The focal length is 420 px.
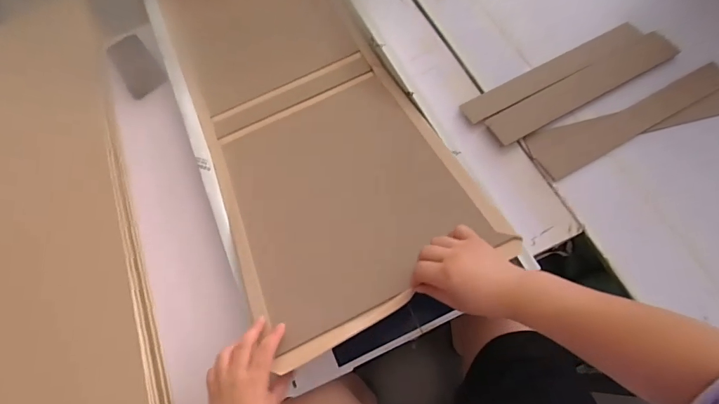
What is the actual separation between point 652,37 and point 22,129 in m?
1.23

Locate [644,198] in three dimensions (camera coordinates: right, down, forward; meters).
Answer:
(0.421, -0.005, 0.621)

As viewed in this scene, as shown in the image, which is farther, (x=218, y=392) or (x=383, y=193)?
(x=383, y=193)

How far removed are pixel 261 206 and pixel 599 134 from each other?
1.902ft

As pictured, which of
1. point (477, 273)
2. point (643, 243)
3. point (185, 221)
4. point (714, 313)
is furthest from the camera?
point (185, 221)

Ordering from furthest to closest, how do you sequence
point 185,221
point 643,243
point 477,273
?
point 185,221 → point 643,243 → point 477,273

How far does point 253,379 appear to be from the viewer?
49.4 cm

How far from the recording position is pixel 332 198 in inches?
27.26

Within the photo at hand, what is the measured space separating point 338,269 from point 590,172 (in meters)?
0.47

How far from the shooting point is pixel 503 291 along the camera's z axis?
46.9 cm

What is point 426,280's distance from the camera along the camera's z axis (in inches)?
19.01

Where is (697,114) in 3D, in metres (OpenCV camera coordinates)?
(0.586, -0.152, 0.728)

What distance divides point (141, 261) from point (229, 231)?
17.6 cm

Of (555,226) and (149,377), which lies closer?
(149,377)

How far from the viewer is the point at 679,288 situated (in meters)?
0.59

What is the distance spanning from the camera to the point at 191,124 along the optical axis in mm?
773

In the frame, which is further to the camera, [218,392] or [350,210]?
[350,210]

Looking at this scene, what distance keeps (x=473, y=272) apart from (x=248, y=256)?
1.082 ft

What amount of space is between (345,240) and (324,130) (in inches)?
7.72

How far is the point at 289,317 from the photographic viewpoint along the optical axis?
0.68 metres

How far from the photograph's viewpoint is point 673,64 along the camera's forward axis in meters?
0.81

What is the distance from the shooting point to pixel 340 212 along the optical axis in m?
0.68

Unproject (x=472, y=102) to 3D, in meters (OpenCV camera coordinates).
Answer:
(0.205, -0.179, 0.758)
